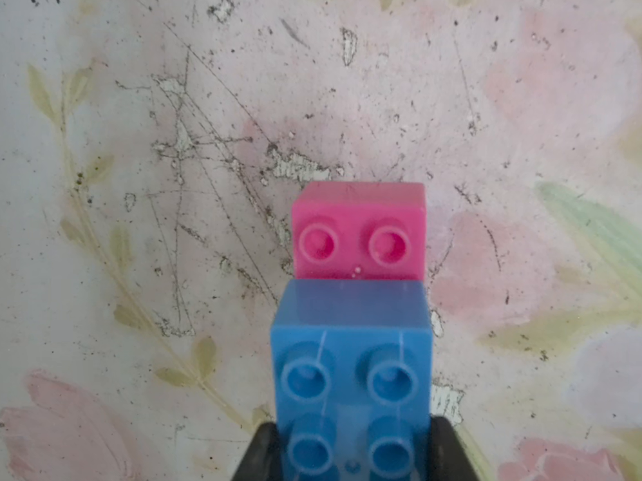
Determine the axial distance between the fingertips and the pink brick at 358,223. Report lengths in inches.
approximately 1.0 in
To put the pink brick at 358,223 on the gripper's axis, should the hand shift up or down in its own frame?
up
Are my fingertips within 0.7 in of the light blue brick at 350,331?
no
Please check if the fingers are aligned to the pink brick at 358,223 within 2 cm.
no
